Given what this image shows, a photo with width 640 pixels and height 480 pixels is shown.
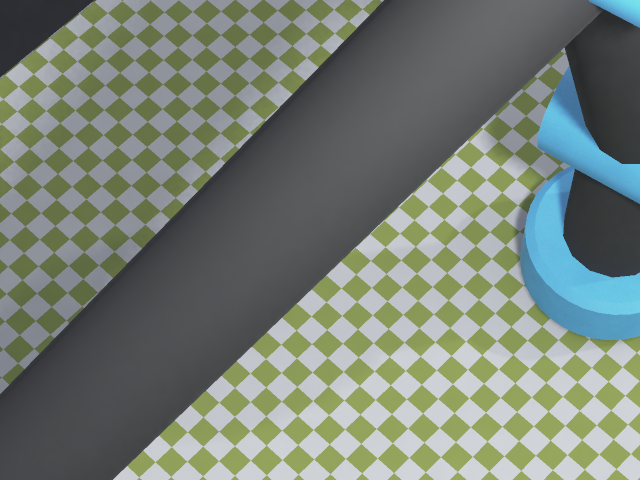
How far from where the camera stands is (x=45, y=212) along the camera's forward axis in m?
0.990

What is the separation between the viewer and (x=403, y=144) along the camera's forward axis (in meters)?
0.610

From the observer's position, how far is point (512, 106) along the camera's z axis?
3.338 feet

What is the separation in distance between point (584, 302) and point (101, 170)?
244mm

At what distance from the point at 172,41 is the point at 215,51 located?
0.074 ft

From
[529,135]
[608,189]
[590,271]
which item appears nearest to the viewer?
[608,189]

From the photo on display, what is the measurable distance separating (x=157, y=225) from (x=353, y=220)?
0.369 m

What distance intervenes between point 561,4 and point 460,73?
3.6cm

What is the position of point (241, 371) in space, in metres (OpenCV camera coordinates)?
(-0.036, 0.061, 0.951)

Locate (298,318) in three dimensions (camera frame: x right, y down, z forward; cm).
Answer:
(-1.0, 3.7, 96.4)

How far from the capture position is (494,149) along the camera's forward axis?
100.6 centimetres

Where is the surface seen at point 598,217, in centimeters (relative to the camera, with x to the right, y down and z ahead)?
(12.1, -1.0, 89.4)

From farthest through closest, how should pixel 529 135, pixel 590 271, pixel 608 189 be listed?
pixel 529 135 → pixel 590 271 → pixel 608 189

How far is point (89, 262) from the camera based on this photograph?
0.977 metres

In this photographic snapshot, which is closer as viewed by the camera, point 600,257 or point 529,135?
point 600,257

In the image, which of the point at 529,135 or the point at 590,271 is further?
the point at 529,135

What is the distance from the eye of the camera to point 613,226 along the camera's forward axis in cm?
89.5

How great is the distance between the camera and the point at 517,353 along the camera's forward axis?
95.5 cm

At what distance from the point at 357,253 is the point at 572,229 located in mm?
110

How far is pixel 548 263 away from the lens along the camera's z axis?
0.938m

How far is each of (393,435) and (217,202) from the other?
321mm

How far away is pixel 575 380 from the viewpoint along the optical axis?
0.949m
